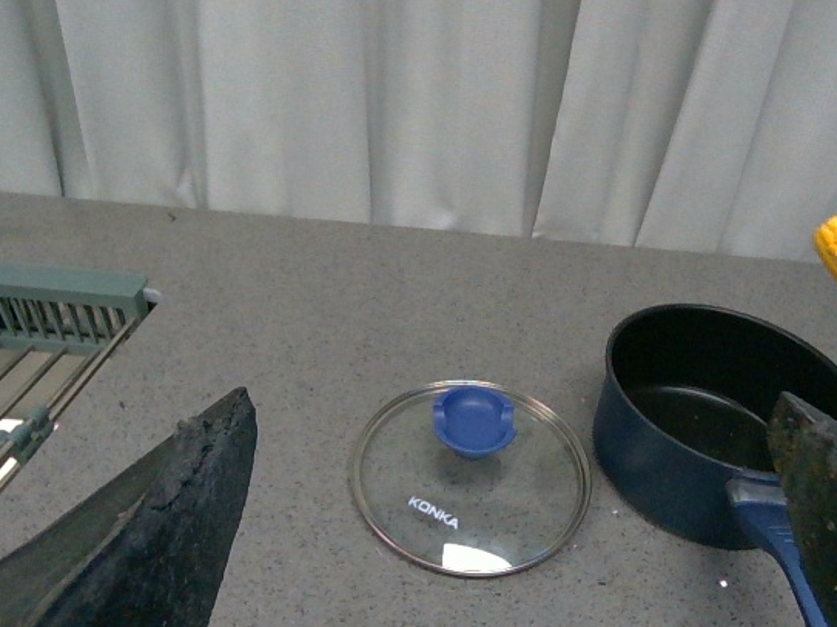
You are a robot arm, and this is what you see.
> State whether the pot seen at (x=695, y=373) lies to the right or left of the lid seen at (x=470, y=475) as seen in the image.
right
> Hey, can you tell me if the lid is wider than 10 cm?
yep
> Vertically in the frame, which direction is the pot seen at (x=695, y=373) from the lid: down or up?
up
